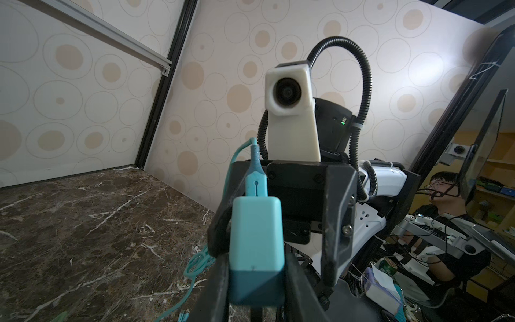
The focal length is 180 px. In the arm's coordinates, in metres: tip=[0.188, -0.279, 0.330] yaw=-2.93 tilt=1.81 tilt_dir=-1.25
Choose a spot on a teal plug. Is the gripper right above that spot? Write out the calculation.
Teal plug: pixel (255, 187)
Going straight down, the gripper lands at: (253, 265)
Error right in the picture: about -0.013 m
Error up in the picture: about 0.022 m
Picture right, in the arm's axes = (cos(yaw), sin(yaw)) = (cos(-2.93), sin(-2.93)) = (-0.978, -0.210)
Picture up, in the arm's axes = (-sin(yaw), cos(yaw)) = (0.210, -0.978)
Move = error right * picture right + error up * picture up = -0.013 * (-0.978, -0.210) + 0.022 * (0.210, -0.978) = (0.017, -0.019) m
New position = tip + move = (0.188, -0.279) + (0.017, -0.019) = (0.205, -0.298) m
Distance to move = sqrt(0.017^2 + (-0.019)^2) = 0.025 m
Lined up (within 0.02 m)? 0.025 >= 0.02, so no
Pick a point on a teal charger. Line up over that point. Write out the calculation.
Teal charger: pixel (256, 237)
Going straight down, the gripper lands at: (253, 265)
Error right in the picture: about -0.006 m
Error up in the picture: about -0.004 m
Picture right, in the arm's axes = (cos(yaw), sin(yaw)) = (cos(-2.93), sin(-2.93)) = (-0.978, -0.210)
Picture up, in the arm's axes = (-sin(yaw), cos(yaw)) = (0.210, -0.978)
Move = error right * picture right + error up * picture up = -0.006 * (-0.978, -0.210) + (-0.004) * (0.210, -0.978) = (0.005, 0.005) m
New position = tip + move = (0.188, -0.279) + (0.005, 0.005) = (0.193, -0.274) m
Distance to move = sqrt(0.005^2 + 0.005^2) = 0.007 m
Already lined up (within 0.02 m)? 0.007 < 0.02, so yes
